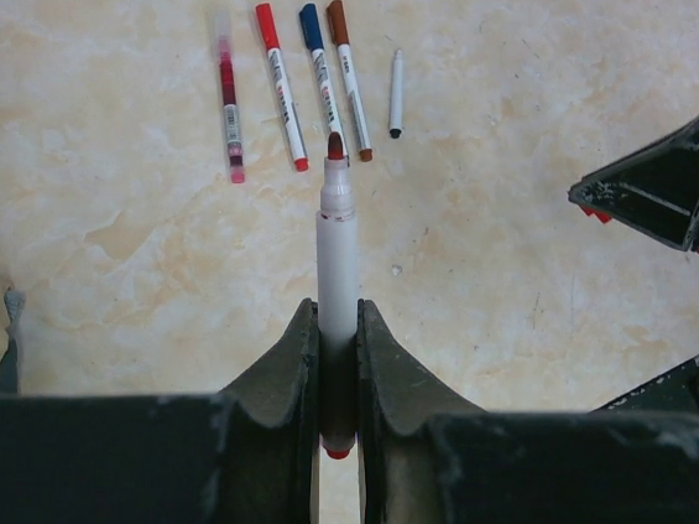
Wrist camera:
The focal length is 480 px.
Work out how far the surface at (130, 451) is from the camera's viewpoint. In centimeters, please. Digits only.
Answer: 3.2
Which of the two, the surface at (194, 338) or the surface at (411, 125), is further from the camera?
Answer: surface at (411, 125)
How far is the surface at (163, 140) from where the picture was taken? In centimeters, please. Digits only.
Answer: 34.0
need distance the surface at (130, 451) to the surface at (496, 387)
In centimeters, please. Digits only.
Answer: 38.9
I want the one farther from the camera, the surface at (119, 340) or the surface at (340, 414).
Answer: surface at (119, 340)
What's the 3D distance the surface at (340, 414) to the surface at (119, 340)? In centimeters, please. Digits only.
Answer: 23.9
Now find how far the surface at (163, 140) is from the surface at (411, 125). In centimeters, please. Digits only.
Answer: 20.0
